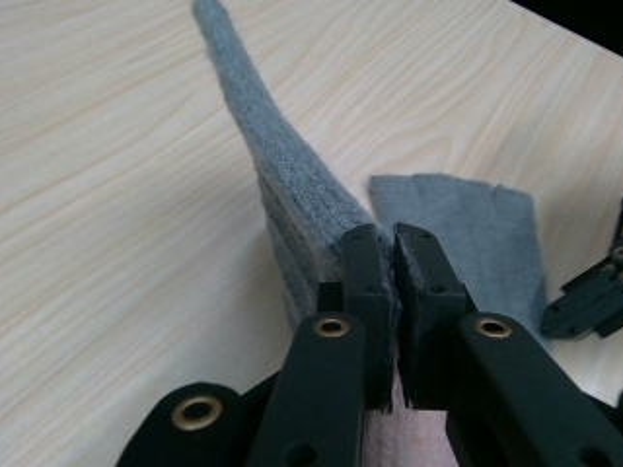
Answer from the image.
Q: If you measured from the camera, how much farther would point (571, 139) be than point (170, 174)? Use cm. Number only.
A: 5.3
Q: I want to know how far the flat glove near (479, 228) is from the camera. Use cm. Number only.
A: 22.6
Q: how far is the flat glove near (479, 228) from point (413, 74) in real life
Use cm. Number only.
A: 13.6
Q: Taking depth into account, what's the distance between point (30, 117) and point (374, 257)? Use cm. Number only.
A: 23.1
